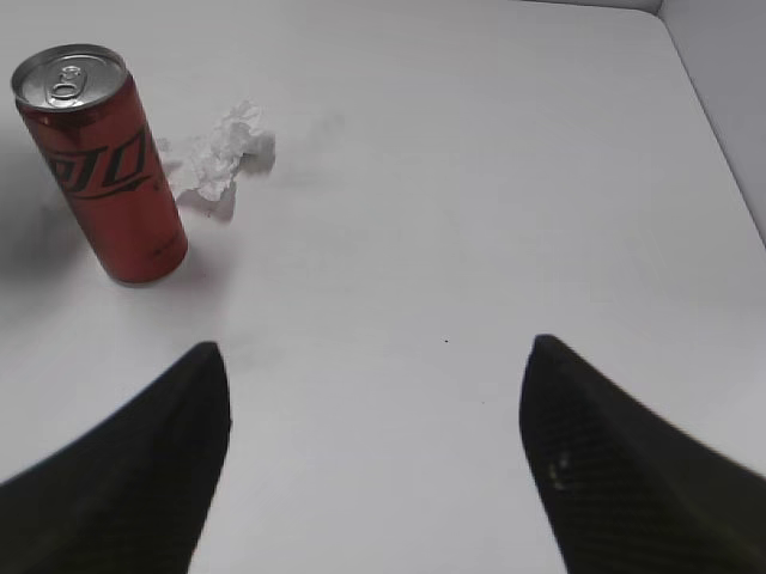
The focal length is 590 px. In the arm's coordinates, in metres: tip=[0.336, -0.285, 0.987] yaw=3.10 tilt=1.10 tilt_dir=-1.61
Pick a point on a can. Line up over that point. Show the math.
Can: at (113, 179)
Spot straight below the gripper: below the image
Error right in the image ≈ -0.137 m
Error up in the image ≈ 0.176 m
Image right, in the arm's axes = (cos(yaw), sin(yaw)) = (cos(3.10), sin(3.10)) = (-0.999, 0.042)
Image up, in the arm's axes = (-sin(yaw), cos(yaw)) = (-0.042, -0.999)
Move = error right × image right + error up × image up = -0.137 × (-0.999, 0.042) + 0.176 × (-0.042, -0.999) = (0.129, -0.182) m
New position = tip + move = (0.336, -0.285) + (0.129, -0.182) = (0.465, -0.467) m
Distance to move = √(0.129² + (-0.182)²) = 0.223 m
Lined up before the move (within 0.02 m)? 0.223 ≥ 0.02, so no
